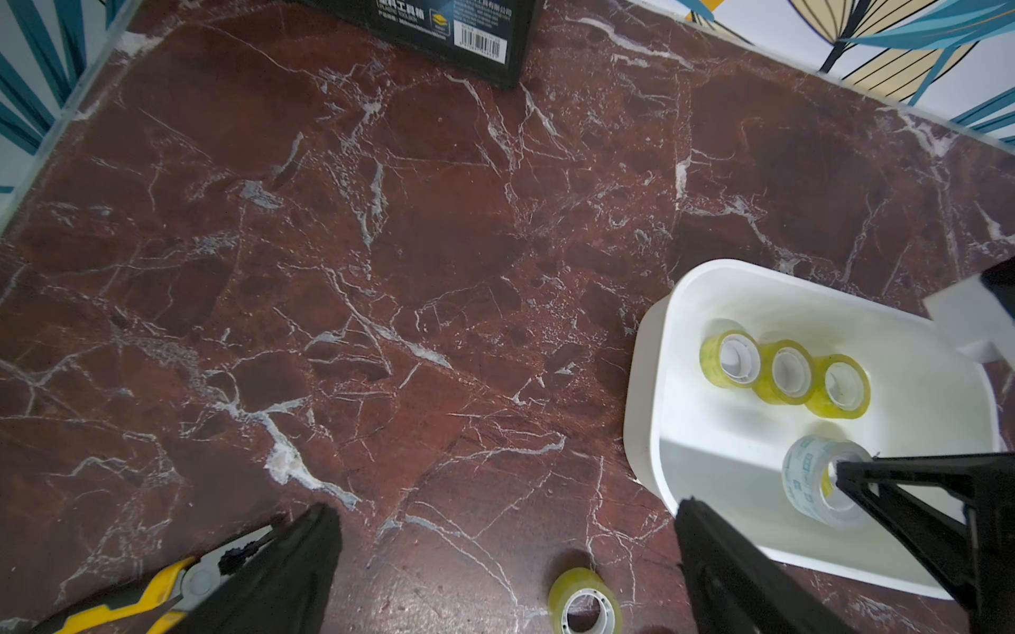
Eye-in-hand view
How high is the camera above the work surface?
It's 267 mm up.

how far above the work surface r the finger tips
I'd estimate 165 mm.

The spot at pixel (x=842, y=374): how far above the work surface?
Its height is 16 mm.

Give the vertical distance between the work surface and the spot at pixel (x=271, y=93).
It's 0 mm up.

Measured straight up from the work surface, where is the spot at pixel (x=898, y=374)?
Its height is 22 mm.

